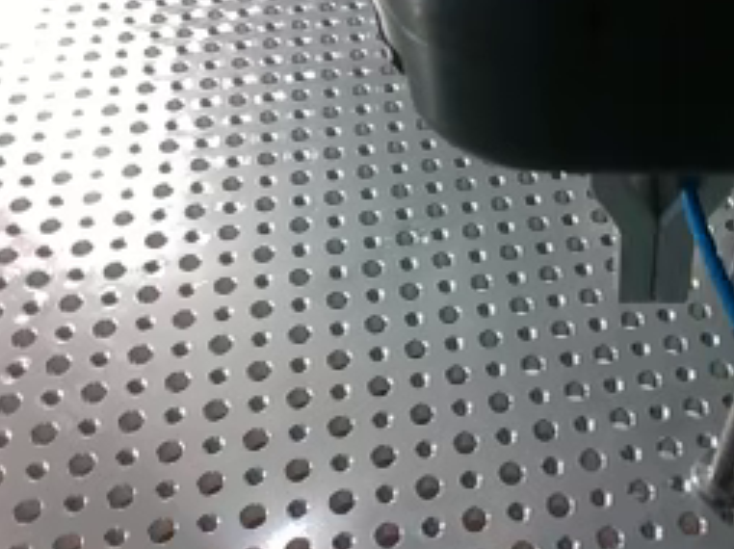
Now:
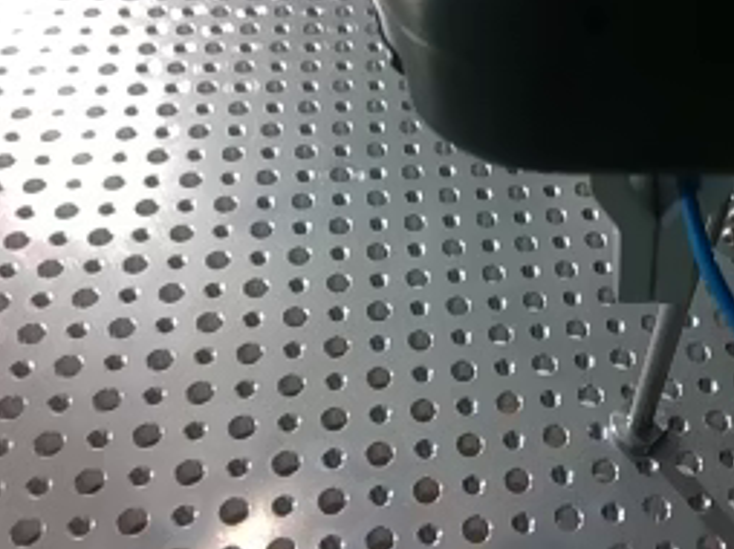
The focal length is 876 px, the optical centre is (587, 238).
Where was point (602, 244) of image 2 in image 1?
hidden
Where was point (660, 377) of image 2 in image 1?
out of view
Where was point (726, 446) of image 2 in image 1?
out of view
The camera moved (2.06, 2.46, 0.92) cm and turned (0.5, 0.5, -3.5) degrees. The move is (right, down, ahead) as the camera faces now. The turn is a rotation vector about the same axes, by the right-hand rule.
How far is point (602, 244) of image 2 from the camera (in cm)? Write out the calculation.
Match in image 1: hidden, so can't triangulate
Estimated depth: about 35.2 cm
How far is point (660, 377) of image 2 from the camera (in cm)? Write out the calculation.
Match in image 1: out of view, so can't triangulate
Estimated depth: about 26.6 cm
